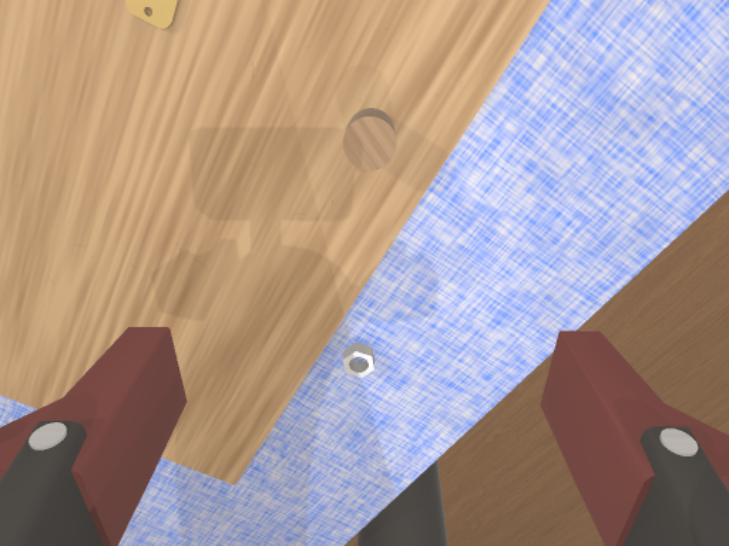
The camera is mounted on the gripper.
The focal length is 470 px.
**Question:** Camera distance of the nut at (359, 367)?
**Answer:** 12.4 inches

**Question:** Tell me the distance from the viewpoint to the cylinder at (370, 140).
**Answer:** 8.8 inches

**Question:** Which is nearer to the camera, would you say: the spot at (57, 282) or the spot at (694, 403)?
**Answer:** The spot at (57, 282)

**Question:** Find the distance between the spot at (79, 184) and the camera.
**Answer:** 10.5 inches

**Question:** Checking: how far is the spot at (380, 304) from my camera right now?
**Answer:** 11.7 inches

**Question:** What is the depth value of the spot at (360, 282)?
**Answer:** 11.4 inches

